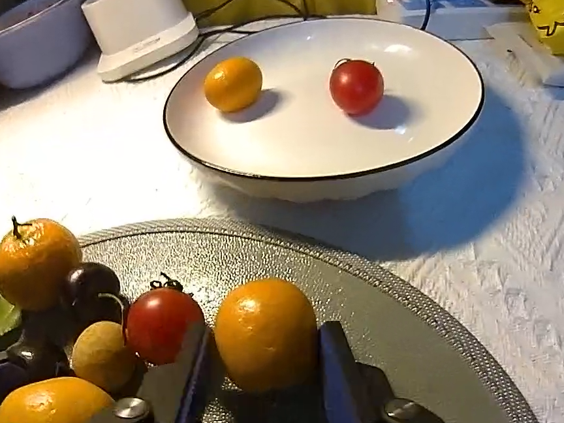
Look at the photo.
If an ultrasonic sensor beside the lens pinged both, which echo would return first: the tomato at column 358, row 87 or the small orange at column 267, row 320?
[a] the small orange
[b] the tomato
a
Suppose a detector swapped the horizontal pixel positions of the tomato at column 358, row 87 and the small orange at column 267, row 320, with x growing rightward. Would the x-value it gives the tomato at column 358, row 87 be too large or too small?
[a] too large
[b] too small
b
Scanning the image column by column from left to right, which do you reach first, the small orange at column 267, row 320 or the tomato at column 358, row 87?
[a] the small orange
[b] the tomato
a
